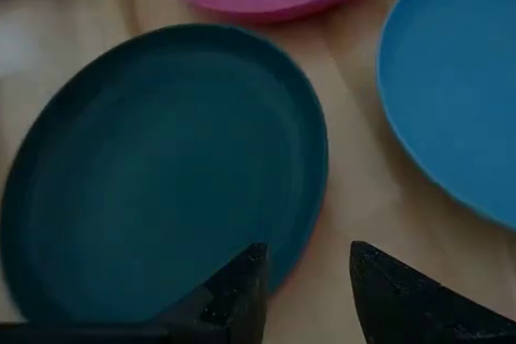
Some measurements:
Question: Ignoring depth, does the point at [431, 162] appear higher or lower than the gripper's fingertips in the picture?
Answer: higher

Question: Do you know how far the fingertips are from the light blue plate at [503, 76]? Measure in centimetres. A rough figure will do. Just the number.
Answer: 17

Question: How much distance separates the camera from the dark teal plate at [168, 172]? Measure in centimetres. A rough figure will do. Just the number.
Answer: 22

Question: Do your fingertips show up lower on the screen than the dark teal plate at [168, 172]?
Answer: yes

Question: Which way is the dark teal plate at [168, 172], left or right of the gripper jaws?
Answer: left

